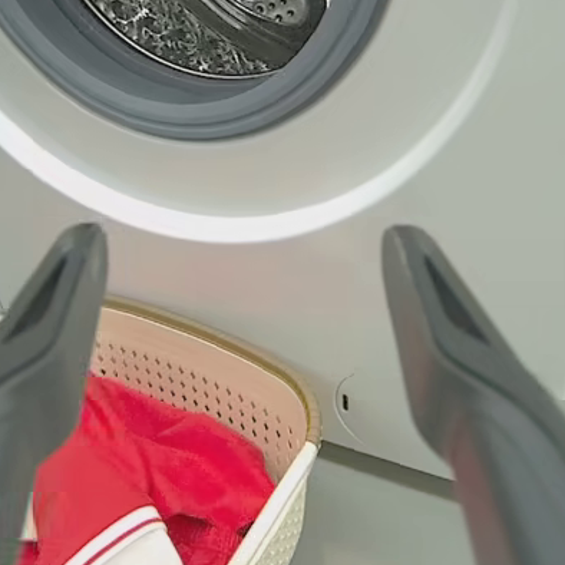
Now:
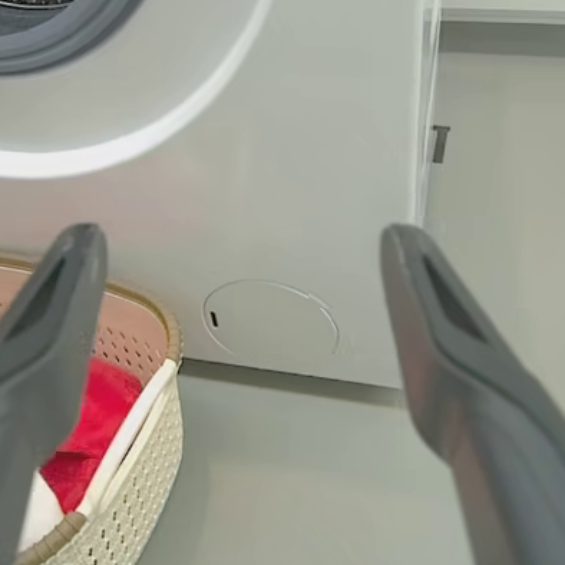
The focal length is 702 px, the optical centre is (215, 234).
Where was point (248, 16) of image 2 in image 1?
[442, 117]
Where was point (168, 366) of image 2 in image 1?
[309, 449]
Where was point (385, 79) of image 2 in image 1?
out of view
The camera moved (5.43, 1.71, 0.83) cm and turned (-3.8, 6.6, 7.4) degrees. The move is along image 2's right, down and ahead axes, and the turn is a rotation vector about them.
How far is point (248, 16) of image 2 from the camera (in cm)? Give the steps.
Match in image 1: (442, 117)
Lens distortion: small
With the camera's turn undone = (442, 117) rotated by (3.8, -6.6, -7.4) degrees = (339, 50)
Disparity in x = 339 − 248 = 91 px
Pixels from centre = 339 − 215 = 124 px
Depth = (focal length × move right − pixels from centre × move ahead) / disparity = (702 × 5.43 − 124 × 0.83) / 91 = (3811.86 − 102.92) / 91 = 3708.94 / 91 = 40.8 cm
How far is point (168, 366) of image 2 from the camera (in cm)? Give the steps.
Match in image 1: (309, 449)
Lens distortion: small
With the camera's turn undone = (309, 449) rotated by (3.8, -6.6, -7.4) degrees = (250, 389)
Disparity in x = 250 − 168 = 82 px
Pixels from centre = 250 − 215 = 35 px
Depth = (focal length × move right − pixels from centre × move ahead) / disparity = (702 × 5.43 − 35 × 0.83) / 82 = (3811.86 − 29.05) / 82 = 3782.81 / 82 = 46.1 cm
